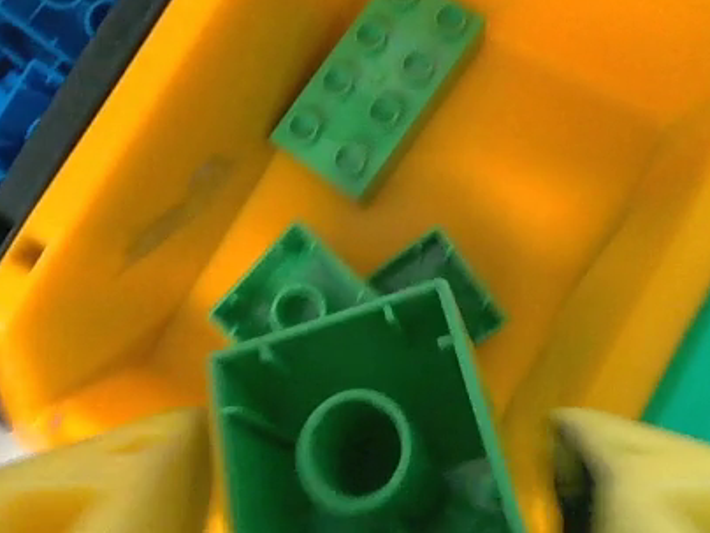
Measured against the claw, the orange bin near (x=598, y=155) lies right.
The horizontal and vertical correction to target the green lego near (x=375, y=88) is 0.001 m left and 0.011 m up.
For alignment with the green brick near (x=297, y=285), the direction of travel is left.
The green lego near (x=375, y=88) lies ahead of the gripper tips, along the gripper axis, by 0.117 m.
